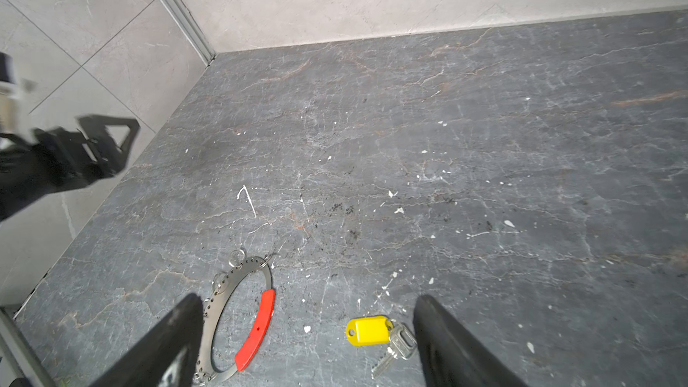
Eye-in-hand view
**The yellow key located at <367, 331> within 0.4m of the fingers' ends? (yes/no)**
Yes.

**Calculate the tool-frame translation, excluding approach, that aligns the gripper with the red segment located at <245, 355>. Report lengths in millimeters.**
Left by 71mm, down by 234mm.

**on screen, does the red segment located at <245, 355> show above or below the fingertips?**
Below.

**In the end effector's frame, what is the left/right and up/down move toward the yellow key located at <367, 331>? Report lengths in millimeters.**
Right by 63mm, down by 181mm.

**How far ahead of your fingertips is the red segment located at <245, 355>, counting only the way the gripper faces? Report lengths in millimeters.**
108mm.

